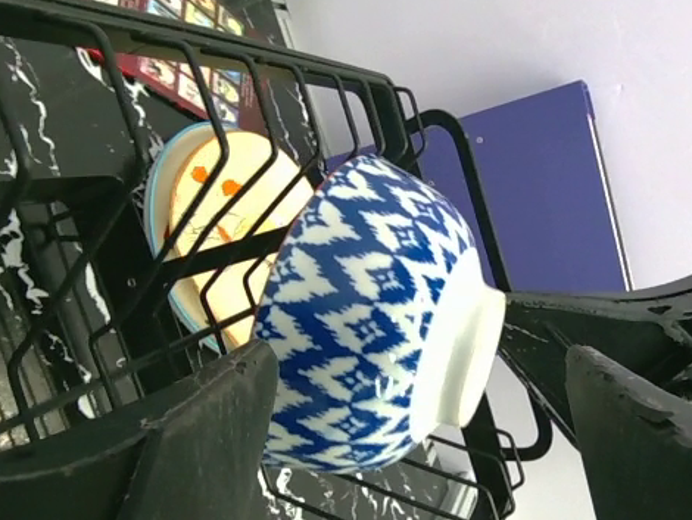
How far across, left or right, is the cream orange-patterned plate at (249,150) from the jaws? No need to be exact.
16 centimetres to the left
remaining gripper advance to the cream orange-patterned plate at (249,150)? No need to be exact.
around 32 centimetres
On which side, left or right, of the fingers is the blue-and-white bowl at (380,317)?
left
